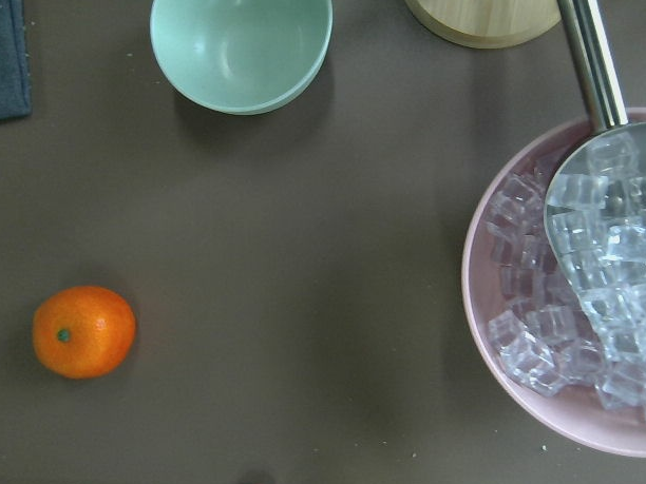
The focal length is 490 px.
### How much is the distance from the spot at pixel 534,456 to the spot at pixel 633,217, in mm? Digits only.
197

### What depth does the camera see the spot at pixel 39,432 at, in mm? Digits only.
418

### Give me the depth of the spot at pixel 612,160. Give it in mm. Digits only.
284

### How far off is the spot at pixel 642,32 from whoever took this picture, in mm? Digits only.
370

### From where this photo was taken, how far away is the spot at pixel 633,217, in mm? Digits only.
283

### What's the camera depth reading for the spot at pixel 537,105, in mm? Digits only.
377

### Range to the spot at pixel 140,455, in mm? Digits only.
406

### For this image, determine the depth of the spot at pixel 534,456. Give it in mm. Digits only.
368

